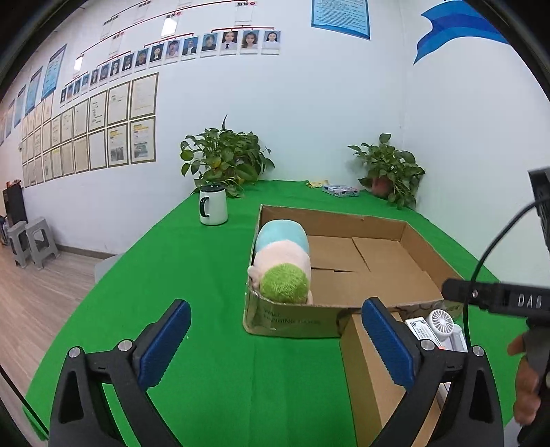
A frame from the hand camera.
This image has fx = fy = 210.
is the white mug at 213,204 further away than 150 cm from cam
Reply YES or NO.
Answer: NO
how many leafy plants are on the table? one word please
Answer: two
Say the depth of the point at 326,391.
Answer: ~24 cm
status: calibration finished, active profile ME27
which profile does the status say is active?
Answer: the active profile is ME27.
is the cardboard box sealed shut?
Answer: no, it's open
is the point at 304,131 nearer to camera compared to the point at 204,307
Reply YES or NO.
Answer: NO
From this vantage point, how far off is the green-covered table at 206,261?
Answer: ~52 cm
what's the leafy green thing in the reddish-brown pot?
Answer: it's a potted plant.
